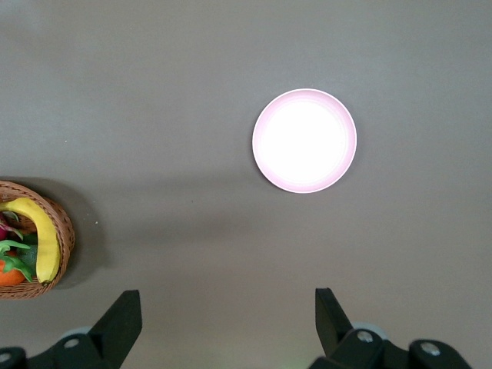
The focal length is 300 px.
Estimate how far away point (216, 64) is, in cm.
57.1
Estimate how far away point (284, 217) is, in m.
0.618
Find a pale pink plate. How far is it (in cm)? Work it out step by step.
Position in the image: (304, 141)
Edges: (267, 178), (341, 104)
Size in the image = sqrt((341 - 267)**2 + (178 - 104)**2) = 105 px
Actual size ~ 20.1 cm
Distance from the camera = focal length * actual size / size in the image = 300 * 20.1 / 105 = 57.4 cm
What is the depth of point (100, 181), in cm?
62.4
